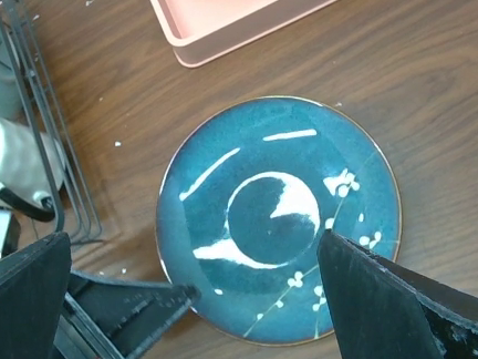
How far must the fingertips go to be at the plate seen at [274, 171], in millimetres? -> It's 262 millimetres.
